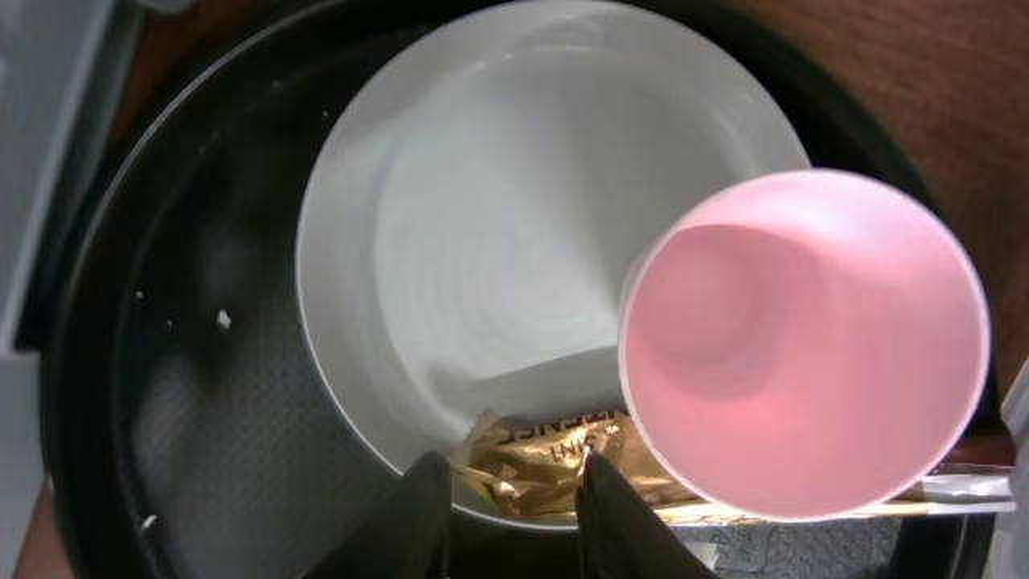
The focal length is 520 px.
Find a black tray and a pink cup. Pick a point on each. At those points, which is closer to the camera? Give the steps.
Black tray: at (198, 439), depth: about 22.9 cm
Pink cup: at (762, 433), depth: about 14.8 cm
Depths: 14.8 < 22.9
Closer to the camera: pink cup
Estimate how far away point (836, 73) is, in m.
0.194
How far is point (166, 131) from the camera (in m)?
0.206
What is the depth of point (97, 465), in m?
0.229
